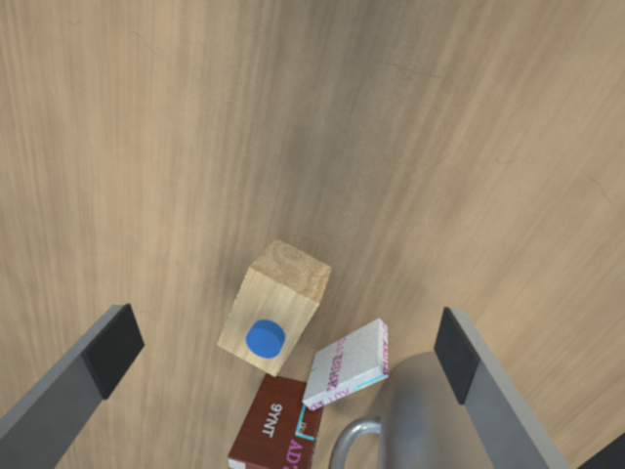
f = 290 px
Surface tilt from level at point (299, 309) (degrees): 0
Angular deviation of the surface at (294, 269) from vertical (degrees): 0
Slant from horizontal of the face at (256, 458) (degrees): 89
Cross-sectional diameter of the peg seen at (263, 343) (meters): 0.02
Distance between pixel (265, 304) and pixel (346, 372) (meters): 0.06
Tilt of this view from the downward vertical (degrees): 26
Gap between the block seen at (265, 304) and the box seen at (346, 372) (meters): 0.02
